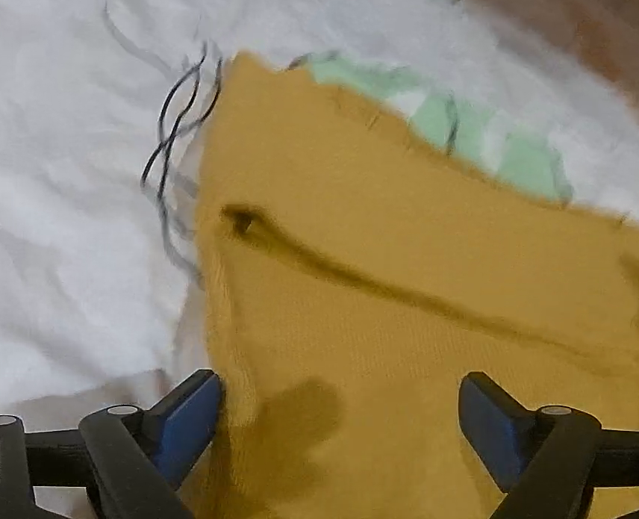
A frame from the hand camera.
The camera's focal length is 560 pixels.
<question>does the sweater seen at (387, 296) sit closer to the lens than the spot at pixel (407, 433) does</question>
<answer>no</answer>
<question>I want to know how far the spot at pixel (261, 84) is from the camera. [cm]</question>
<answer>I'd say 26.9 cm.</answer>
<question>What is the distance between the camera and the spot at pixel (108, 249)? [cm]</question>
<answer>It's roughly 17.1 cm from the lens.</answer>
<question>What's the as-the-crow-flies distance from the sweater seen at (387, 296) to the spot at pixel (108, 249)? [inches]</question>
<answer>Looks like 4.1 in.</answer>
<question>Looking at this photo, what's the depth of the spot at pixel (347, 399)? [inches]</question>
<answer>Around 6.7 in.</answer>
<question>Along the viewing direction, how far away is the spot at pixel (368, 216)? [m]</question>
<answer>It's roughly 0.236 m from the lens.</answer>
